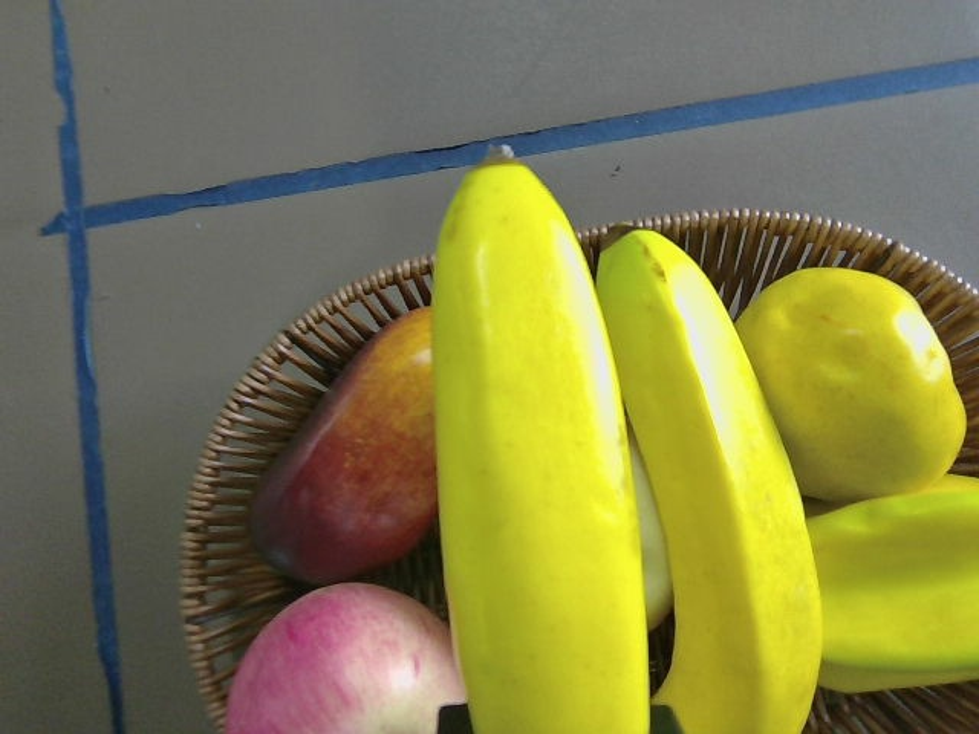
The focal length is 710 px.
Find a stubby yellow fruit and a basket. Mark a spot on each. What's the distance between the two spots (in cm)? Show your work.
Stubby yellow fruit: at (848, 355), depth: about 20.0 cm
Basket: at (233, 592), depth: about 27.1 cm
Difference in the image plane: about 21.9 cm
Depth difference = 27.1 - 20.0 = 7.1 cm
Straight-line distance = sqrt(difference in the image plane^2 + depth difference^2) = sqrt(21.9^2 + 7.1^2) = 23.0 cm
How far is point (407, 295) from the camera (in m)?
0.260
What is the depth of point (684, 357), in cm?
18.1
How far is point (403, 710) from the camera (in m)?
0.204
